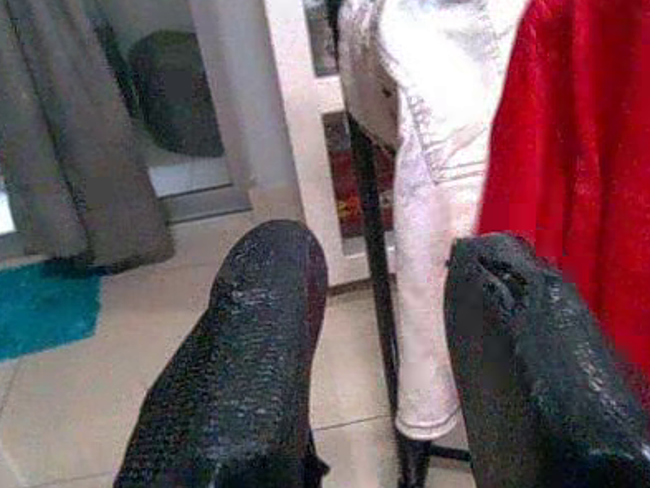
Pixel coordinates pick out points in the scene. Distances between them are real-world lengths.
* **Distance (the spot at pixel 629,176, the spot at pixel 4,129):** 1.218 m.
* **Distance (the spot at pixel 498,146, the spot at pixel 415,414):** 0.260 m.
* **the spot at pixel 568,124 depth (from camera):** 0.330 m.
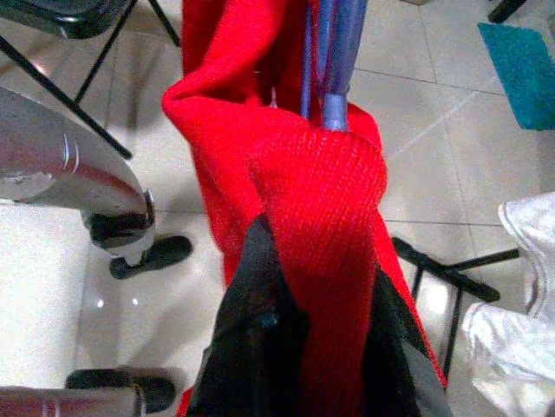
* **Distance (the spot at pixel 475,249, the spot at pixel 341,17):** 1.171 m.
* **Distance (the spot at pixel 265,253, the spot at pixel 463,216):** 1.176 m.
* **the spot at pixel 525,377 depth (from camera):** 0.530 m.
